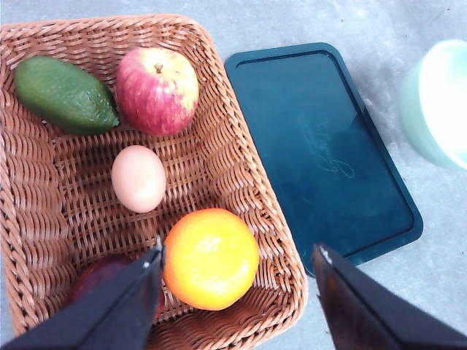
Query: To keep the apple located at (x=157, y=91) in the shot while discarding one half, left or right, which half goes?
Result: right
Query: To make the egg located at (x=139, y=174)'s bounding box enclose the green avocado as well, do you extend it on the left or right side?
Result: left
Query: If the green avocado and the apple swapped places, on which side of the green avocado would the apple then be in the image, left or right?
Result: left
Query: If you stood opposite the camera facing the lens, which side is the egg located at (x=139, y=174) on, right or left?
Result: right
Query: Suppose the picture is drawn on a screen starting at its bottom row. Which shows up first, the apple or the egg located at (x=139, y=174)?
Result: the egg
